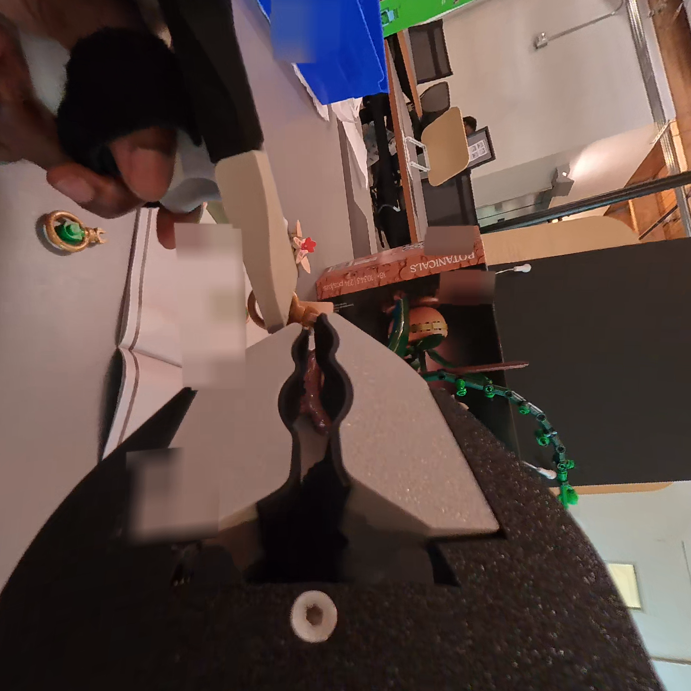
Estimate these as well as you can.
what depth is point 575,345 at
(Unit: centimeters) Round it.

50cm

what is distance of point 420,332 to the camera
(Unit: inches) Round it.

16in

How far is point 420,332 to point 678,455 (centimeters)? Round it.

34cm

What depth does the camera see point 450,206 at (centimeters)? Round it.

290cm

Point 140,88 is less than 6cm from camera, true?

No

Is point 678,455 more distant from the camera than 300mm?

Yes

